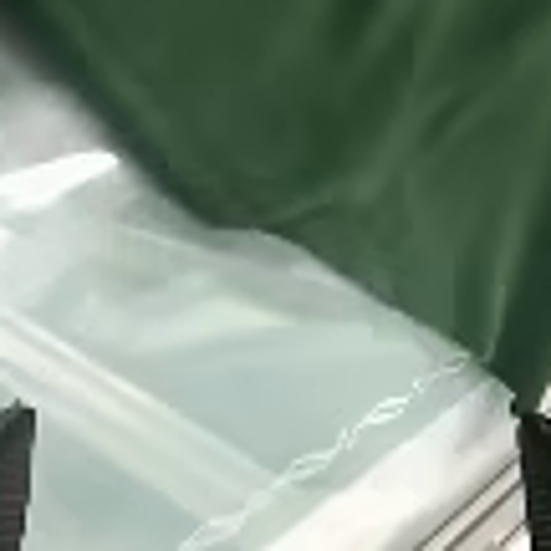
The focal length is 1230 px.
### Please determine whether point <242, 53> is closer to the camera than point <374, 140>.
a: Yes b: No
a

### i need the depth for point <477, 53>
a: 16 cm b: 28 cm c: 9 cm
b

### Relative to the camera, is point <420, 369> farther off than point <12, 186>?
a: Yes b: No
a

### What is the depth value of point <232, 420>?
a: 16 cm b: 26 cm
b

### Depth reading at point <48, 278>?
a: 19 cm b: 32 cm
a

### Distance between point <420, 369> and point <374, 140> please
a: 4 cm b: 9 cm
b

